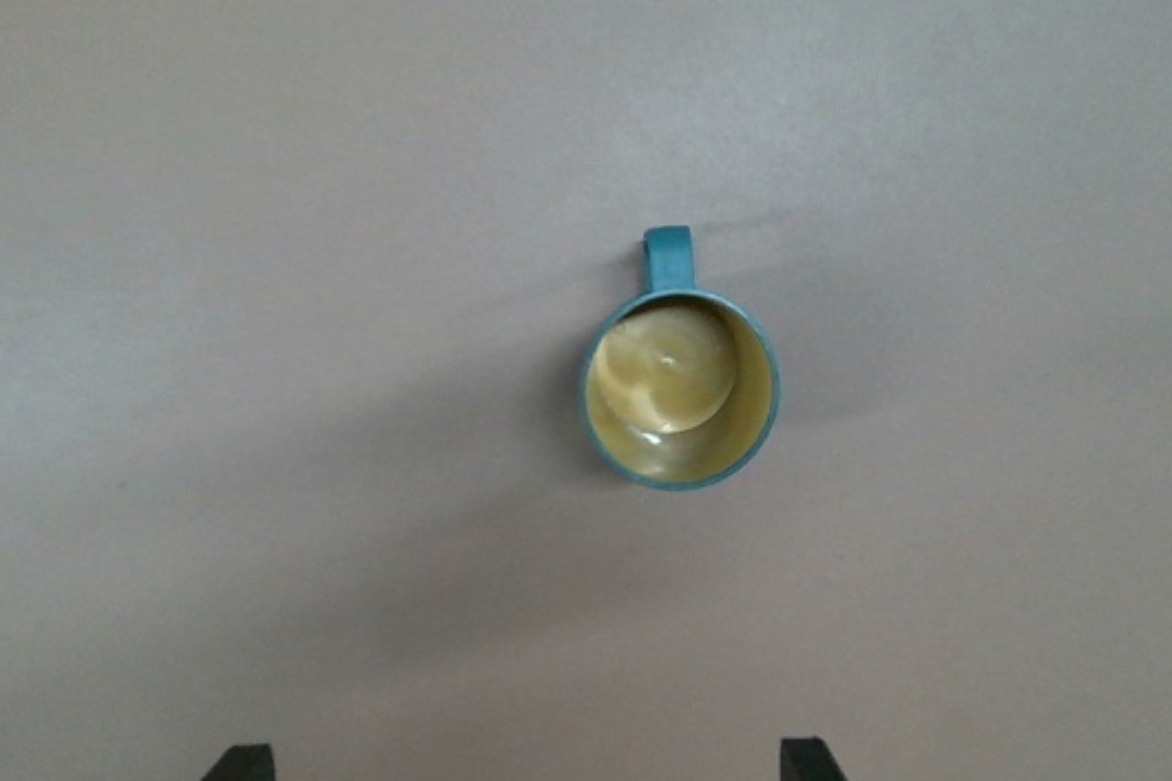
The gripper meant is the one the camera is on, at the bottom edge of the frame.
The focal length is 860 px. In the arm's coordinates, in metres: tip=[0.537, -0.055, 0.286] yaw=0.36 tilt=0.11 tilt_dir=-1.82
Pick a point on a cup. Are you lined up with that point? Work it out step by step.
Cup: pixel (679, 394)
Going straight down, the gripper lands at: (596, 443)
Gap right in the picture ≈ 0.043 m
Gap up in the picture ≈ 0.026 m
Picture right, in the arm's axes = (cos(yaw), sin(yaw)) = (cos(0.36), sin(0.36)) = (0.936, 0.352)
Picture up, in the arm's axes = (-sin(yaw), cos(yaw)) = (-0.352, 0.936)
Move = gap right × picture right + gap up × picture up = 0.043 × (0.936, 0.352) + 0.026 × (-0.352, 0.936) = (0.031, 0.039) m
Goal = tip + move = (0.537, -0.055) + (0.031, 0.039) = (0.568, -0.016) m
Length of the move = √(0.031² + 0.039²) = 0.050 m
Lined up (within 0.02 m)? 0.050 ≥ 0.02, so no
